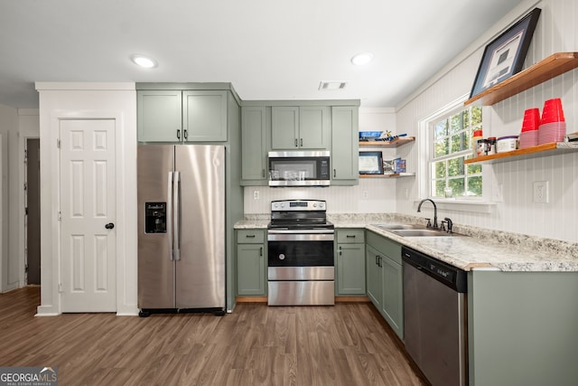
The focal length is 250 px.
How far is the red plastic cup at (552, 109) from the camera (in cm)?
130.0
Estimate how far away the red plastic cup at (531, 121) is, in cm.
140.7
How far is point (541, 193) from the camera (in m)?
1.52
